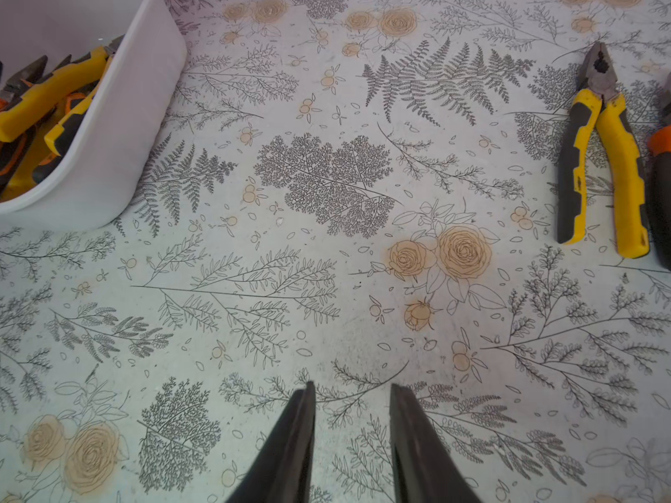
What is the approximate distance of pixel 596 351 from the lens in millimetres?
175

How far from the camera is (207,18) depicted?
327mm

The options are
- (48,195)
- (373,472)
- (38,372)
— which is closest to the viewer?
(373,472)

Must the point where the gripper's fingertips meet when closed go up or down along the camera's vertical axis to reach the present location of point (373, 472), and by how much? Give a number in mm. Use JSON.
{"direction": "down", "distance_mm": 77}

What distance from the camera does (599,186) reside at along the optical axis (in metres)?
0.206

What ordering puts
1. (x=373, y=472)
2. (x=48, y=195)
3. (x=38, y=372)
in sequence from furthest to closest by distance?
(x=38, y=372) → (x=48, y=195) → (x=373, y=472)

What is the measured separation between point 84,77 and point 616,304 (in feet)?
1.513

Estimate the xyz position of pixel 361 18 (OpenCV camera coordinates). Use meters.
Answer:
(0.028, -0.231, 0.295)

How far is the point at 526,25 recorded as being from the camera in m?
0.263

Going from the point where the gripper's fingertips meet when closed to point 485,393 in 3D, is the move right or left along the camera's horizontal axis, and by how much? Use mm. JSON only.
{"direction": "right", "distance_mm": 91}

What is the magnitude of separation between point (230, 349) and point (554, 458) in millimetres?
215

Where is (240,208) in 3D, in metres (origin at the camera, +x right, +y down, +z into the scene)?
(-0.081, -0.034, 0.244)

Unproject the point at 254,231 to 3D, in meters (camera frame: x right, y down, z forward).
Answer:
(-0.066, -0.016, 0.236)

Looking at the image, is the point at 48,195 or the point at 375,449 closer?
the point at 375,449

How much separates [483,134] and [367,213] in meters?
0.120

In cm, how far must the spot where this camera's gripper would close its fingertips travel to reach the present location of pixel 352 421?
10.3

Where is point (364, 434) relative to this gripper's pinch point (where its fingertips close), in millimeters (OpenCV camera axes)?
(14, 59, 85)

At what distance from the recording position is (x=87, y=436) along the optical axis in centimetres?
20.6

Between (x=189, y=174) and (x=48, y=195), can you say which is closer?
(x=48, y=195)

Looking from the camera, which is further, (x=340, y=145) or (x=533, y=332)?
(x=340, y=145)

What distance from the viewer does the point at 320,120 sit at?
26.1cm

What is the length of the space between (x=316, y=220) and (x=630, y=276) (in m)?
0.227

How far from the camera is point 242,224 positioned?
0.786 ft

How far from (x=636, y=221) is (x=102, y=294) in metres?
0.398

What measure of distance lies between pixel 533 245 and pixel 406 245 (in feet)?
0.303

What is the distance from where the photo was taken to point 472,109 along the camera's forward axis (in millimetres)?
242

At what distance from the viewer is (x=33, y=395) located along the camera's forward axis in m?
0.221
